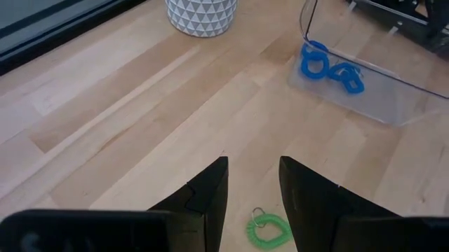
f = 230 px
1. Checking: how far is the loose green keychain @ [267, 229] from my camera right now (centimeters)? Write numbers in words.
Twenty-nine centimetres.
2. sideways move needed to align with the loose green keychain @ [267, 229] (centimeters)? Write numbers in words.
Four centimetres to the right.
